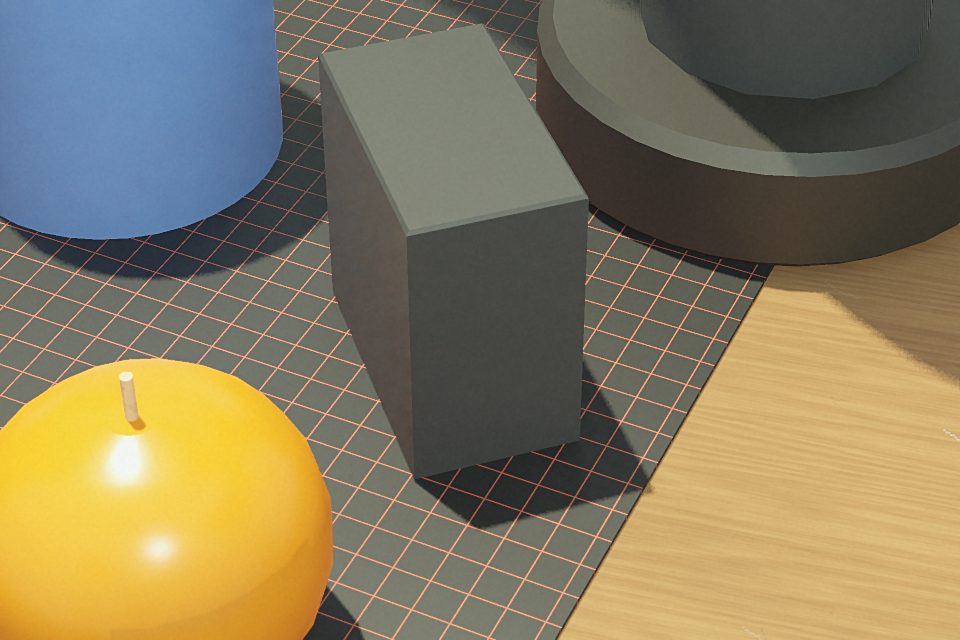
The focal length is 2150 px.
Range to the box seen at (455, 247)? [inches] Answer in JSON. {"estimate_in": 17.3}
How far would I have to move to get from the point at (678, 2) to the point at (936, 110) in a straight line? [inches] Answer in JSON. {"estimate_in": 2.7}
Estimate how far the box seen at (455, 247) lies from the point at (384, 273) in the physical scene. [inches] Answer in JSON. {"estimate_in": 1.1}
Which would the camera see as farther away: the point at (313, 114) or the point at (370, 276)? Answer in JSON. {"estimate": "point at (313, 114)"}
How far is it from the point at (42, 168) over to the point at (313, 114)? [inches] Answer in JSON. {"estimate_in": 3.3}
